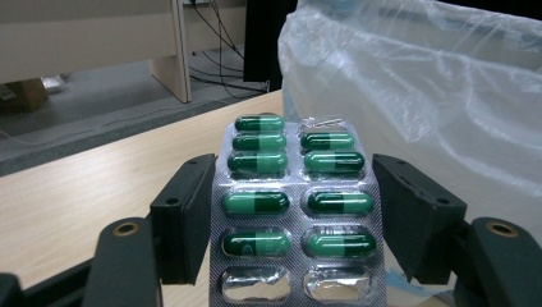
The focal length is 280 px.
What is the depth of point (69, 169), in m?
0.383
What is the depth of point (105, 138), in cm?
145.3
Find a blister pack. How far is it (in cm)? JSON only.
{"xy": [298, 241], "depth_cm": 7.5}
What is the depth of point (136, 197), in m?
0.355
